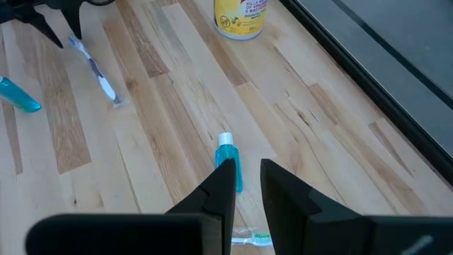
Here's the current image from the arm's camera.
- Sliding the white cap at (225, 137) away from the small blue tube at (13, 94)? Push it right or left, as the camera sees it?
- right
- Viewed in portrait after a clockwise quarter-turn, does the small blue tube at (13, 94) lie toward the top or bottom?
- top
